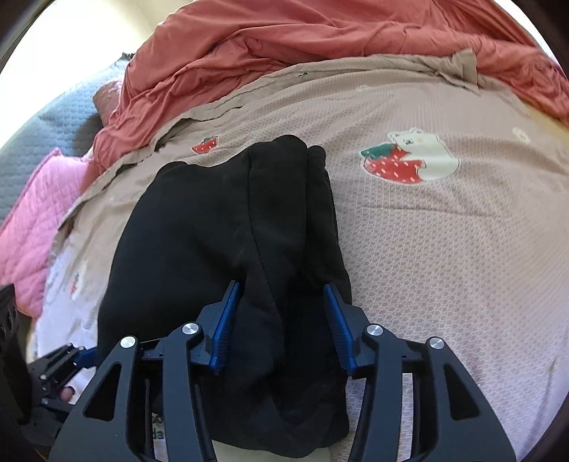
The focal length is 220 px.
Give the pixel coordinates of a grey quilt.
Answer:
(42, 131)

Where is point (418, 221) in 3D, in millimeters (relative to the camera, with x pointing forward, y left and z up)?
(139, -101, 9)

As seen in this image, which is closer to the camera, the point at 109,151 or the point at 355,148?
the point at 355,148

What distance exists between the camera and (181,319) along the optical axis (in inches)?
4.18

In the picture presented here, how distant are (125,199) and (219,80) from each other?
355mm

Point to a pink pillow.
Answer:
[28, 220]

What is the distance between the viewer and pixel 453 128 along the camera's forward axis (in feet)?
0.556

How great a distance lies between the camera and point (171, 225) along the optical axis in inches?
5.67

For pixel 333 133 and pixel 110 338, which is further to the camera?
pixel 333 133

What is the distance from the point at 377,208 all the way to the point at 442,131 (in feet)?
0.451

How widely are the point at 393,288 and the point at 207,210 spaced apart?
13.3 centimetres

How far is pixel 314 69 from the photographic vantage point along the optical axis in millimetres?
321

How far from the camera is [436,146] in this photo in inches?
6.33

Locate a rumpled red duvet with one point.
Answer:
(320,32)

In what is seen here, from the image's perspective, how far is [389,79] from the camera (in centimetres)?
28.0

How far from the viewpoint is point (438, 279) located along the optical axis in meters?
0.112

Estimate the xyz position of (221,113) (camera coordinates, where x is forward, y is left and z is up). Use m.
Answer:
(0.397, 0.127, 0.251)

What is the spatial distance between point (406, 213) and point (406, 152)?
0.072 metres

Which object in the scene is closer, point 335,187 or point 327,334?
point 327,334

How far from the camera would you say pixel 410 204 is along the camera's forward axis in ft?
0.487
